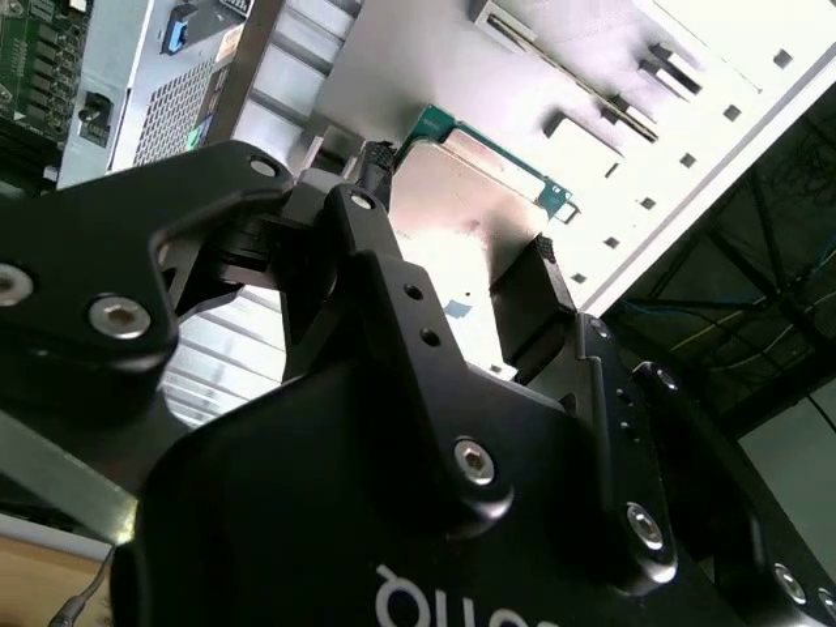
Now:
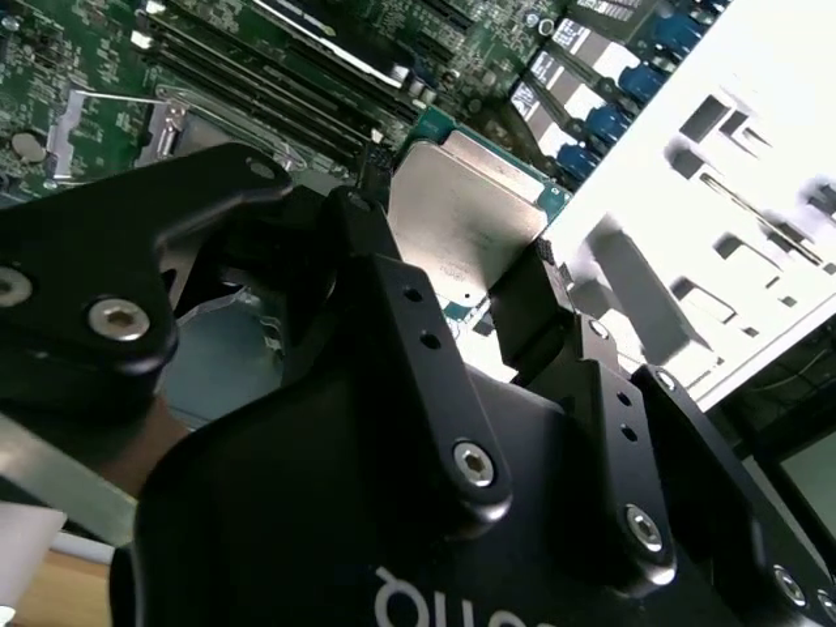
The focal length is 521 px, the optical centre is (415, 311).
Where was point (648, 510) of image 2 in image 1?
on the gripper
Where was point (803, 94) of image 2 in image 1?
out of view
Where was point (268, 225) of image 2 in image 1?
on the gripper
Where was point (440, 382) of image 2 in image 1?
on the gripper
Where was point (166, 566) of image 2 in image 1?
on the gripper
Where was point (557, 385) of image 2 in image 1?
on the gripper
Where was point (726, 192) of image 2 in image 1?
[539, 49]
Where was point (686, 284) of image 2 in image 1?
hidden
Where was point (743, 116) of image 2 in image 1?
out of view
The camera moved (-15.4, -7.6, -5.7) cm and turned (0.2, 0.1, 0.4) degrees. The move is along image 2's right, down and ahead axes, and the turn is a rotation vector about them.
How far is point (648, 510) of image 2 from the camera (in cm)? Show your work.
In image 1: it moves with the camera, so can't triangulate
Depth: about 7.9 cm
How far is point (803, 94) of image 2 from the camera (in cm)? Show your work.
In image 1: out of view, so can't triangulate
Depth: about 34.3 cm
